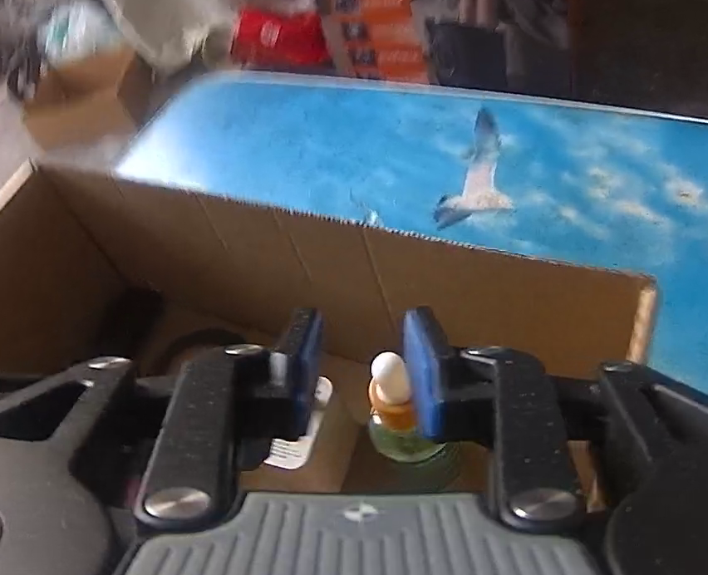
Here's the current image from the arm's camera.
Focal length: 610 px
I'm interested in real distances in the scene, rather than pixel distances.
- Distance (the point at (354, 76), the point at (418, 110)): 76.0 centimetres.
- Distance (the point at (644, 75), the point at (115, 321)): 107.6 centimetres.
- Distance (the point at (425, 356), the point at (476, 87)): 104.9 centimetres.
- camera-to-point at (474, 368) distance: 10.1 centimetres.
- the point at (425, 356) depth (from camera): 10.8 centimetres.
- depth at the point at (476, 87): 106.7 centimetres.
